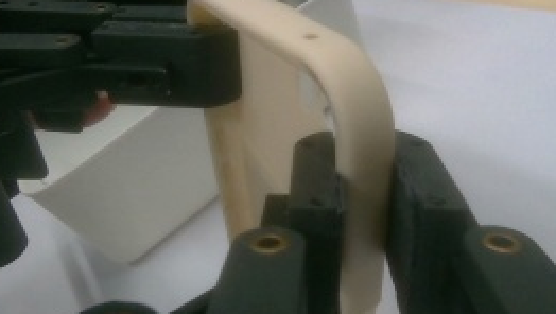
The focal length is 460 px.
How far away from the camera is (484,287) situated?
60mm

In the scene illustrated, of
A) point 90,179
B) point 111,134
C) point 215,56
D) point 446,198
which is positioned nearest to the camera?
point 446,198

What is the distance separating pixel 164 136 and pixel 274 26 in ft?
0.774

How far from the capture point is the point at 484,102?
32.0 cm

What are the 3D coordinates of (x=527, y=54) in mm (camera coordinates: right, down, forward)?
(192, -79, 337)

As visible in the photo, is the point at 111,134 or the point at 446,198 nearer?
the point at 446,198

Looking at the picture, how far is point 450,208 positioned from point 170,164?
279 millimetres

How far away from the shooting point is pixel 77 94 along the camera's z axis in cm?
14.1

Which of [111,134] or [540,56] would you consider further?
[111,134]

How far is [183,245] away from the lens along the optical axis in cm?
34.9

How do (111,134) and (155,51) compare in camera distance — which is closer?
(155,51)

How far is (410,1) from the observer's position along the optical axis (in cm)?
46.8

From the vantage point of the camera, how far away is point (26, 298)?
383mm

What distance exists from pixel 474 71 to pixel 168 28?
0.284 m

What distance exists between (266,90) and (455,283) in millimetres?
80

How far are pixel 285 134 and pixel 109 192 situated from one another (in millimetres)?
215

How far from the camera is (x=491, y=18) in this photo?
1.278ft

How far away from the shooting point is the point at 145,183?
1.075 feet

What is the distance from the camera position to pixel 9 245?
0.656 feet

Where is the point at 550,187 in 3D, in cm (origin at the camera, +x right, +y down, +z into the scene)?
(15.6, 1.8, 25.2)

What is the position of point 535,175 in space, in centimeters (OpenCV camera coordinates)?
(15.3, 1.1, 26.2)

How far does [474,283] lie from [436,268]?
0.037ft

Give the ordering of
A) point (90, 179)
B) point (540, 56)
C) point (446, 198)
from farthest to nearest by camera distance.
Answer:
point (540, 56)
point (90, 179)
point (446, 198)
